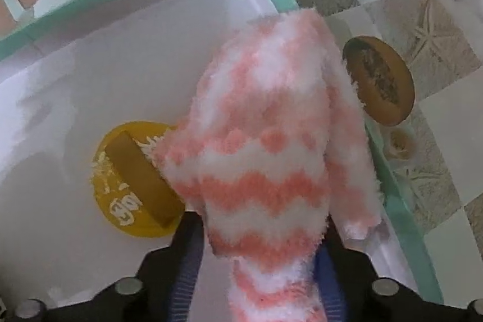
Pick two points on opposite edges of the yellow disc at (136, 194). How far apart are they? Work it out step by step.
True size ≈ 5.1 cm
Edge pixels: (128, 122), (142, 238)
Size in the image = sqrt((142 - 128)^2 + (238 - 122)^2) = 117 px
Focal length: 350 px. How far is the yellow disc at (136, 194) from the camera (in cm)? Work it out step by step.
Distance = focal length * true size / size in the image = 350 * 5.1 / 117 = 15.3 cm
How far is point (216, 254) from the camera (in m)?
0.106
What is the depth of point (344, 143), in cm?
12.9
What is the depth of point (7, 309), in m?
0.135
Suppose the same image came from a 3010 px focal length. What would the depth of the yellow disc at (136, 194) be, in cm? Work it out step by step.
Distance = focal length * true size / size in the image = 3010 * 5.1 / 117 = 131.2 cm
